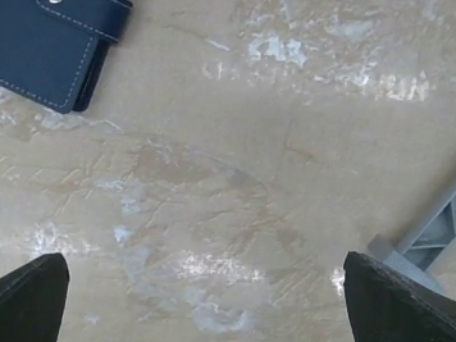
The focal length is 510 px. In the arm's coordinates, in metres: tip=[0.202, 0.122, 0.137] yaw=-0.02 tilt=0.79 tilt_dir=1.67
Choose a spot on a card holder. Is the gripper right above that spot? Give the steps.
Card holder: at (42, 8)
Spot straight below the gripper: (232, 217)
Offset right in the picture ≈ -0.089 m
Offset up in the picture ≈ 0.102 m
Picture right, in the arm's axes = (cos(yaw), sin(yaw)) = (cos(-0.02), sin(-0.02)) = (1.000, -0.020)
Picture up, in the arm's axes = (-sin(yaw), cos(yaw)) = (0.020, 1.000)
Move = offset right * picture right + offset up * picture up = -0.089 * (1.000, -0.020) + 0.102 * (0.020, 1.000) = (-0.087, 0.104) m
Target = tip + move = (0.202, 0.122) + (-0.087, 0.104) = (0.115, 0.226) m
Length of the move = sqrt((-0.087)^2 + 0.104^2) = 0.136 m
Lined up (within 0.02 m)? 0.136 >= 0.02, so no
